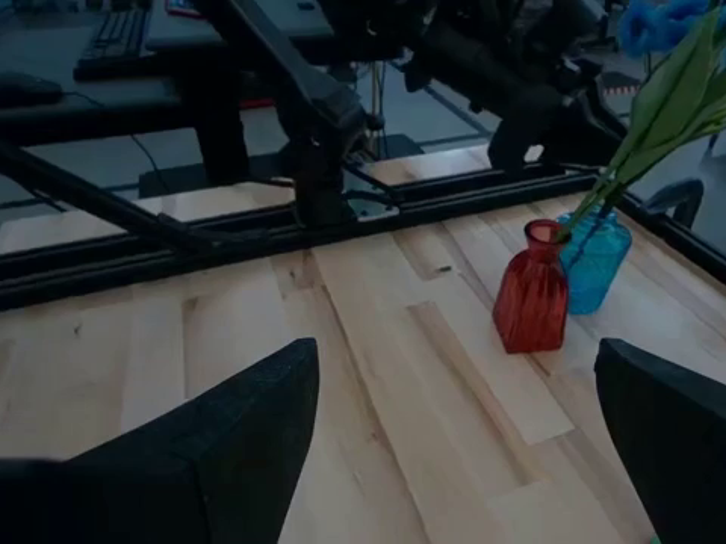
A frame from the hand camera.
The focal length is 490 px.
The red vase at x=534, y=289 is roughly 53mm across.
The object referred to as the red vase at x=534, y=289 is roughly 111mm long.
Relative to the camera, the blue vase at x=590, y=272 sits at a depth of 438mm.
